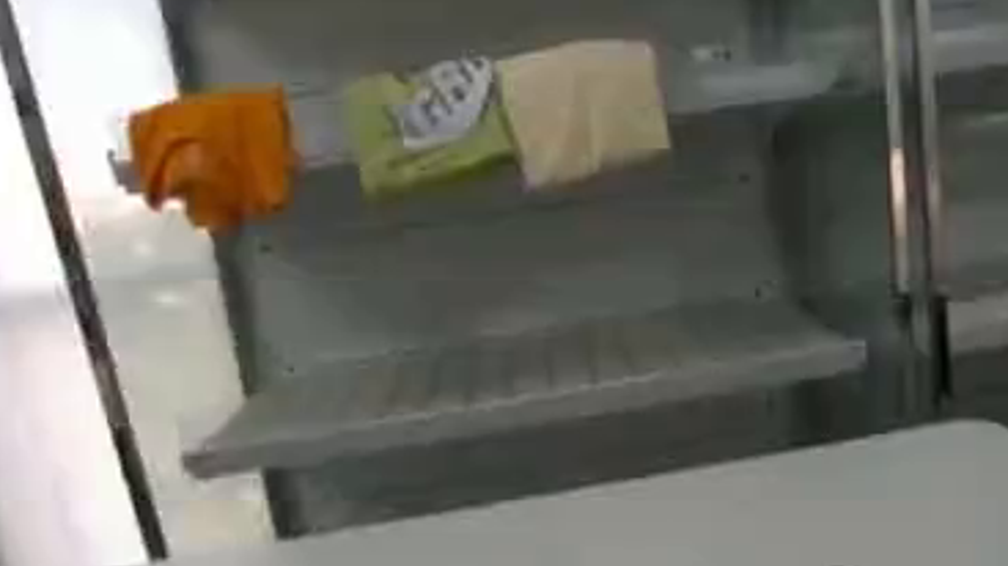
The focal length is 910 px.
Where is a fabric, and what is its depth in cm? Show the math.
Pixel: (424, 122)
Edge pixels: (353, 142), (497, 107)
Apparent size = sqrt((497 - 353)^2 + (142 - 107)^2) = 148 px
Real size ≈ 17.8 cm
Depth = focal length * real size / apparent size = 910 * 17.8 / 148 = 109.4 cm
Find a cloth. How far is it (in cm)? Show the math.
Pixel: (212, 141)
Edge pixels: (138, 174), (292, 147)
Apparent size = sqrt((292 - 138)^2 + (174 - 147)^2) = 156 px
Real size ≈ 18.7 cm
Depth = focal length * real size / apparent size = 910 * 18.7 / 156 = 109.1 cm
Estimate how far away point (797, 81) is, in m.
1.154
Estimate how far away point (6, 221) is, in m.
1.650
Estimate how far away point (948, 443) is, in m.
0.654
